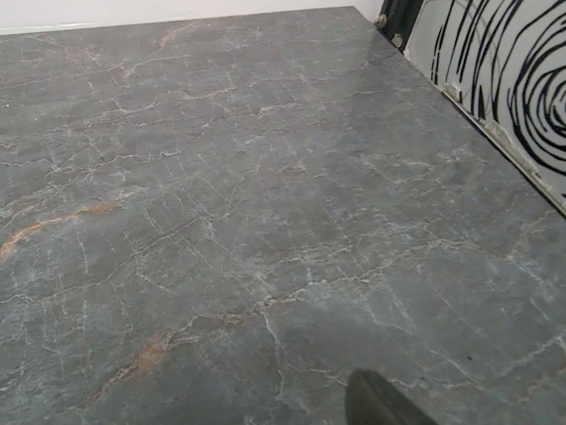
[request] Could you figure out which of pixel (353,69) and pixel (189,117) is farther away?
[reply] I think pixel (353,69).
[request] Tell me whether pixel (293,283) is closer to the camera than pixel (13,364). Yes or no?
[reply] no
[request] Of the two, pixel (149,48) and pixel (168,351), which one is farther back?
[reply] Pixel (149,48).
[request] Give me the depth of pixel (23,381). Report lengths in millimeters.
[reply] Roughly 161 mm.
